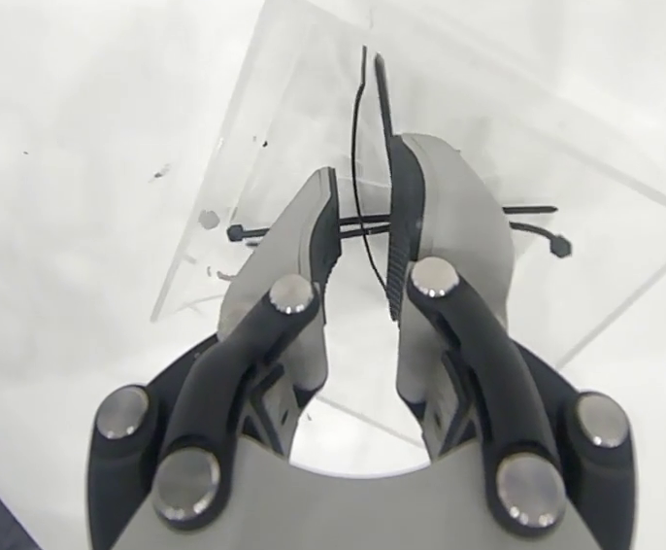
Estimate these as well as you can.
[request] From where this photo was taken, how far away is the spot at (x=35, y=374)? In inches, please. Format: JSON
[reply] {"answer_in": 9.2}
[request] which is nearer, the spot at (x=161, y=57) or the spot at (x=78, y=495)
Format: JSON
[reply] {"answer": "spot at (x=161, y=57)"}
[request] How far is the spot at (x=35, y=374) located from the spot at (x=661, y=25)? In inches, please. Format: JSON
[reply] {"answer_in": 10.9}
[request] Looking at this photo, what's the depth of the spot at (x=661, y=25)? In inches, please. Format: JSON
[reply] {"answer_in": 3.8}
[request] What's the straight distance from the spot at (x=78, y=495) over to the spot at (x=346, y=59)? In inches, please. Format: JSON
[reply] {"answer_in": 11.9}
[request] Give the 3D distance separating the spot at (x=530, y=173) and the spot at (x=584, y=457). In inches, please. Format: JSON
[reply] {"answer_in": 3.1}
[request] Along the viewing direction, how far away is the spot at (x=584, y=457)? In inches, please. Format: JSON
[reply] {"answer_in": 2.7}
